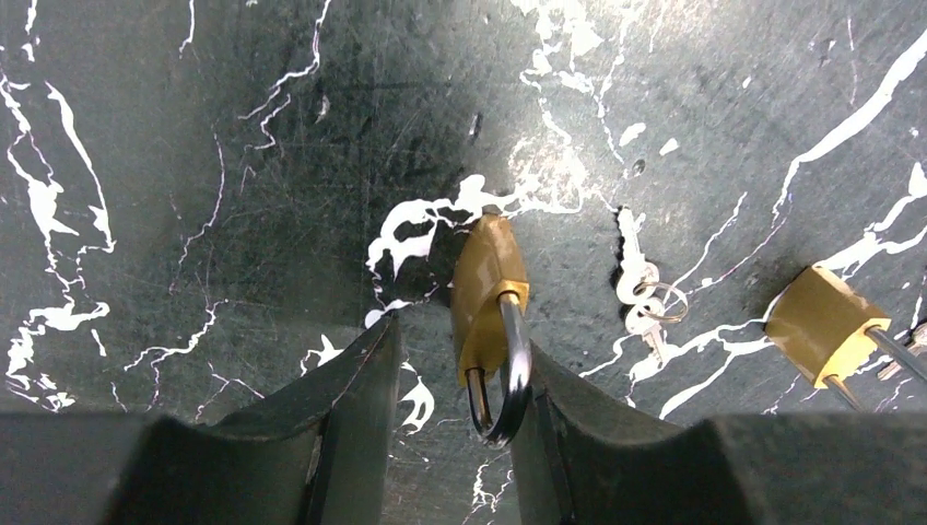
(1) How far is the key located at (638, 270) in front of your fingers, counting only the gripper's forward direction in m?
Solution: 0.011 m
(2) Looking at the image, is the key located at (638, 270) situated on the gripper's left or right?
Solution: Right
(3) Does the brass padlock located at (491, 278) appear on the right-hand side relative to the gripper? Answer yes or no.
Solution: Yes
